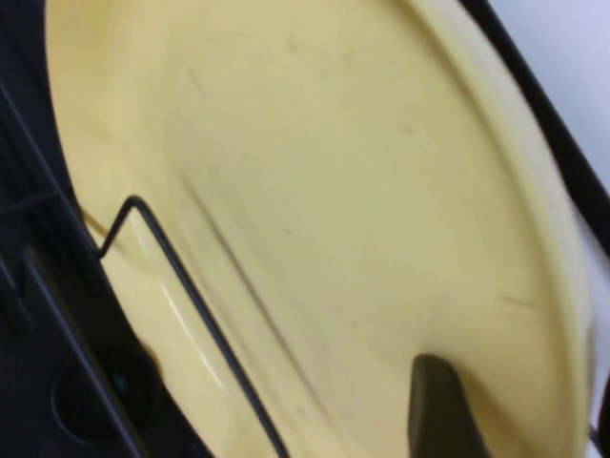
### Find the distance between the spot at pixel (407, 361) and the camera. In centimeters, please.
12.6

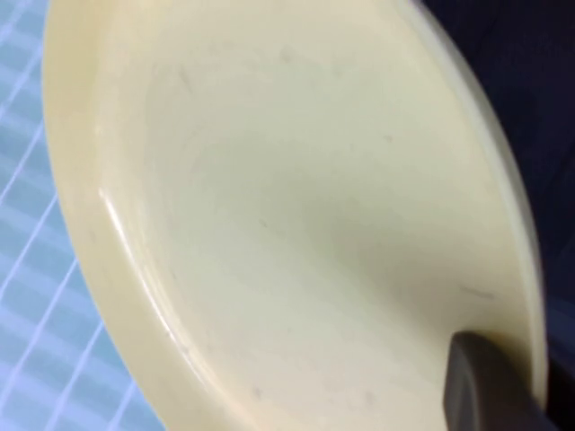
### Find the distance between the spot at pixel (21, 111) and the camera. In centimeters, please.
50.8

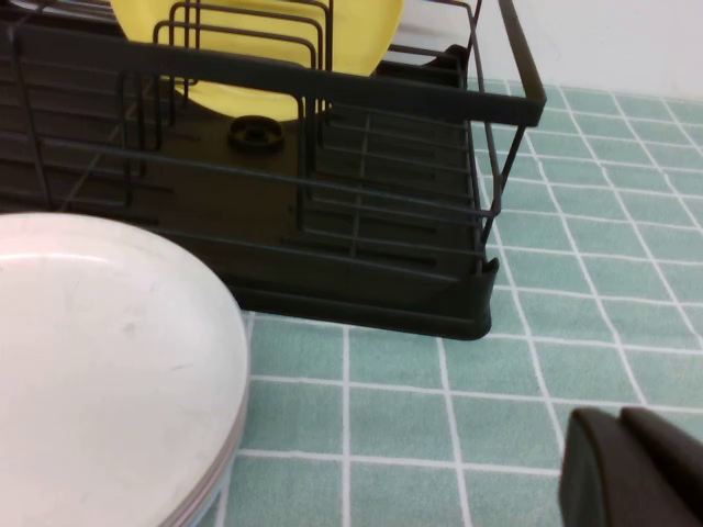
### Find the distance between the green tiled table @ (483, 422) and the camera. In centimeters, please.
32.2

